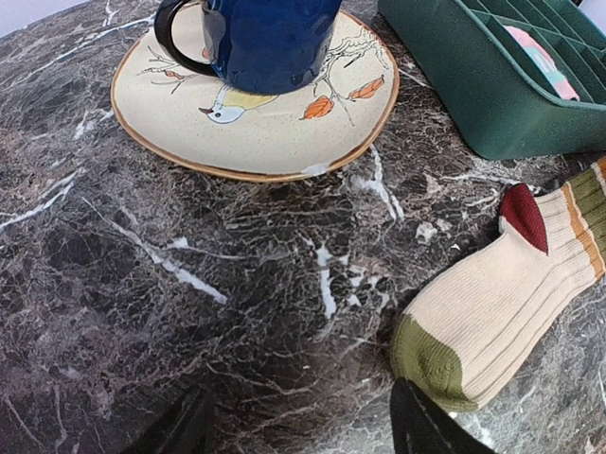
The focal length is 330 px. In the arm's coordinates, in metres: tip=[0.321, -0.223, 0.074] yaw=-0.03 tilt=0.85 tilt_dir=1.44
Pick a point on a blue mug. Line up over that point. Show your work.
Blue mug: at (266, 44)
Where the gripper would land: (286, 386)
Gap right in the image ~ -0.015 m
Gap up in the image ~ 0.169 m
Image right, in the arm's axes = (cos(yaw), sin(yaw)) = (cos(-0.03), sin(-0.03)) = (1.000, -0.030)
Image up, in the arm's axes = (-sin(yaw), cos(yaw)) = (0.030, 1.000)
Move = gap right * image right + gap up * image up = -0.015 * (1.000, -0.030) + 0.169 * (0.030, 1.000) = (-0.010, 0.169) m
Target = tip + move = (0.321, -0.223) + (-0.010, 0.169) = (0.311, -0.054) m
Length of the move = sqrt((-0.010)**2 + 0.169**2) = 0.169 m
Lined up already (within 0.02 m)? 0.169 >= 0.02, so no
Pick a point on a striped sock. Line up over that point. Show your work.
Striped sock: at (476, 322)
Where the gripper would land: (286, 386)
Gap right in the image ~ 0.111 m
Gap up in the image ~ 0.026 m
Image right, in the arm's axes = (cos(yaw), sin(yaw)) = (cos(-0.03), sin(-0.03)) = (1.000, -0.030)
Image up, in the arm's axes = (-sin(yaw), cos(yaw)) = (0.030, 1.000)
Move = gap right * image right + gap up * image up = 0.111 * (1.000, -0.030) + 0.026 * (0.030, 1.000) = (0.112, 0.023) m
Target = tip + move = (0.321, -0.223) + (0.112, 0.023) = (0.433, -0.200) m
Length of the move = sqrt(0.112**2 + 0.023**2) = 0.114 m
Lined up already (within 0.02 m)? 0.114 >= 0.02, so no
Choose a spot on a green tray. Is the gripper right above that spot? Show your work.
Green tray: at (507, 113)
Where the gripper would land: (286, 386)
Gap right in the image ~ 0.136 m
Gap up in the image ~ 0.143 m
Image right, in the arm's axes = (cos(yaw), sin(yaw)) = (cos(-0.03), sin(-0.03)) = (1.000, -0.030)
Image up, in the arm's axes = (-sin(yaw), cos(yaw)) = (0.030, 1.000)
Move = gap right * image right + gap up * image up = 0.136 * (1.000, -0.030) + 0.143 * (0.030, 1.000) = (0.140, 0.139) m
Target = tip + move = (0.321, -0.223) + (0.140, 0.139) = (0.461, -0.084) m
Length of the move = sqrt(0.140**2 + 0.139**2) = 0.197 m
Lined up (within 0.02 m)? 0.197 >= 0.02, so no
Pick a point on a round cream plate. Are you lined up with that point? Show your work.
Round cream plate: at (213, 128)
Where the gripper would land: (286, 386)
Gap right in the image ~ -0.046 m
Gap up in the image ~ 0.146 m
Image right, in the arm's axes = (cos(yaw), sin(yaw)) = (cos(-0.03), sin(-0.03)) = (1.000, -0.030)
Image up, in the arm's axes = (-sin(yaw), cos(yaw)) = (0.030, 1.000)
Move = gap right * image right + gap up * image up = -0.046 * (1.000, -0.030) + 0.146 * (0.030, 1.000) = (-0.042, 0.147) m
Target = tip + move = (0.321, -0.223) + (-0.042, 0.147) = (0.279, -0.076) m
Length of the move = sqrt((-0.042)**2 + 0.147**2) = 0.153 m
Lined up (within 0.02 m)? 0.153 >= 0.02, so no
